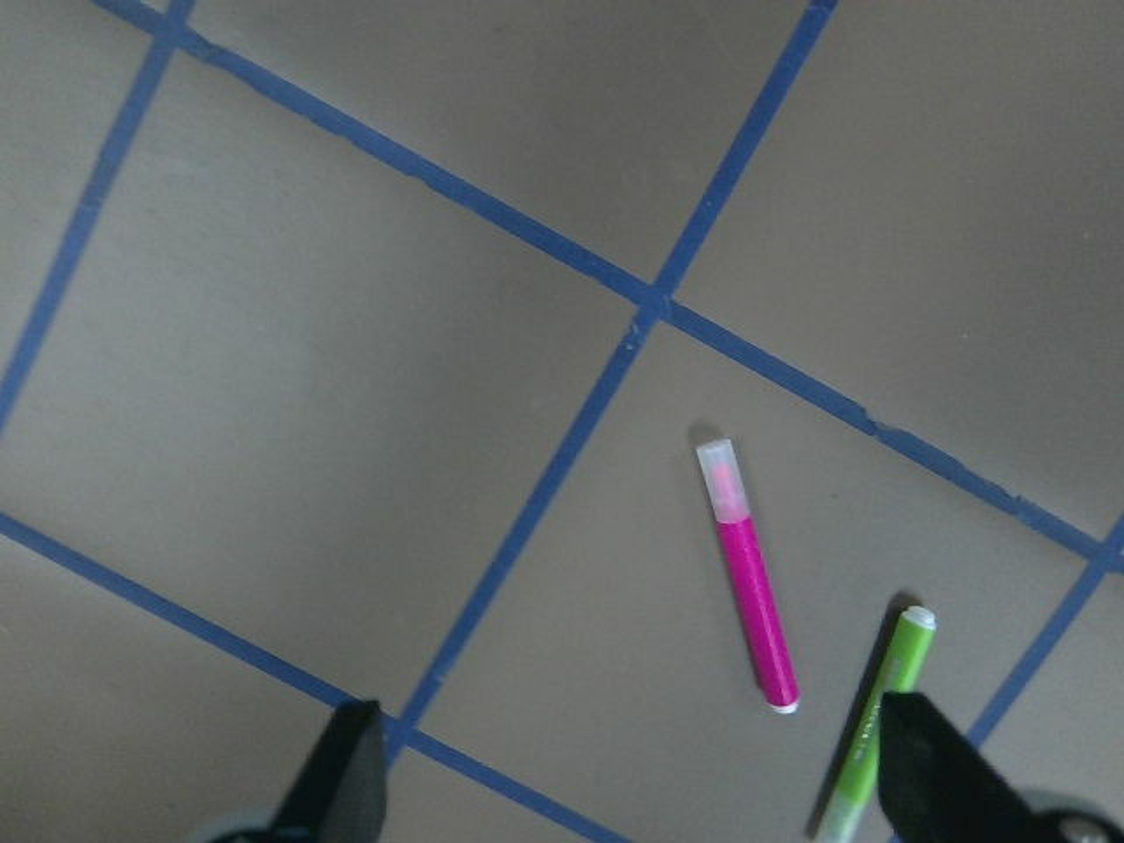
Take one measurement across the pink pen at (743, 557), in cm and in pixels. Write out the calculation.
Real size ≈ 13.4 cm
Opposite edges: (713, 441), (785, 712)
Apparent size = √((785 - 713)² + (712 - 441)²) = 280 px
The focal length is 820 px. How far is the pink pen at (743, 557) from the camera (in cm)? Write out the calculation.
Depth = focal length × real size / apparent size = 820 × 13.4 / 280 = 39.2 cm
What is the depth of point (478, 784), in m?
0.403
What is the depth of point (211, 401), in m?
0.374
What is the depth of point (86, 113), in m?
0.354
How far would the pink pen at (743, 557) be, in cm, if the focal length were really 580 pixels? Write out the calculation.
Depth = focal length × real size / apparent size = 580 × 13.4 / 280 = 27.8 cm
